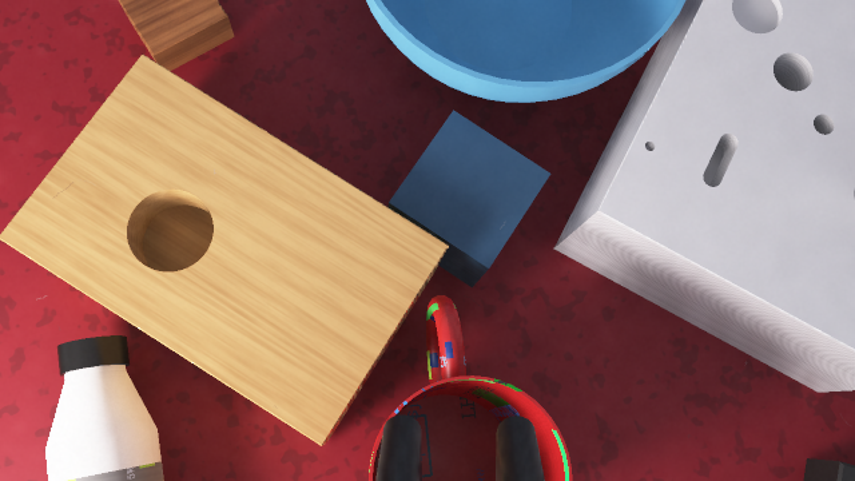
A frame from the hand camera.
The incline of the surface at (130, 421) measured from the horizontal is 53°.
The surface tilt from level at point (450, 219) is 0°.
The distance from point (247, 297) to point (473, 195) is 4.4 inches.
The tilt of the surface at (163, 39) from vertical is 89°.
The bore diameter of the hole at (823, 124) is 0.4 inches.
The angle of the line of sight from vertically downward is 13°.
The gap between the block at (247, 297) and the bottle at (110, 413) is 0.3 inches.
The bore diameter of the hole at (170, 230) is 1.4 inches.
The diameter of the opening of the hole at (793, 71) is 0.8 inches.
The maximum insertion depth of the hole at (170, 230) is 1.1 inches.
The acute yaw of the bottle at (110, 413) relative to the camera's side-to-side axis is 79°.
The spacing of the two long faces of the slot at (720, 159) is 0.3 inches.
